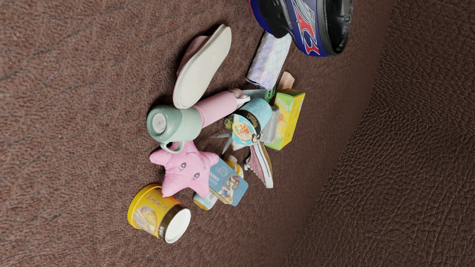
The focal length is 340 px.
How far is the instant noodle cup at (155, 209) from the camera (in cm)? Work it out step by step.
Edges: (132, 199), (187, 227)
Physical span ≈ 15.2 cm
Span in the image = √((187 - 132)² + (227 - 199)²) = 62 px
Depth = focal length · physical span / span in the image = 340 · 15.2 / 62 = 83.4 cm
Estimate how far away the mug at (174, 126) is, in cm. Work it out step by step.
Edges: (146, 126), (202, 126)
Physical span ≈ 12.6 cm
Span in the image = 202 - 146 = 56 px
Depth = focal length · physical span / span in the image = 340 · 12.6 / 56 = 76.5 cm
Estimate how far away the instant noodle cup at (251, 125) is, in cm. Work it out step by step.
Edges: (231, 137), (271, 106)
Physical span ≈ 14.7 cm
Span in the image = √((271 - 231)² + (137 - 106)²) = 51 px
Depth = focal length · physical span / span in the image = 340 · 14.7 / 51 = 98.0 cm
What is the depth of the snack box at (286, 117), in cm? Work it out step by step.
Edges: (292, 88), (274, 149)
Physical span ≈ 24.0 cm
Span in the image = √((292 - 274)² + (149 - 88)²) = 64 px
Depth = focal length · physical span / span in the image = 340 · 24.0 / 64 = 127.5 cm
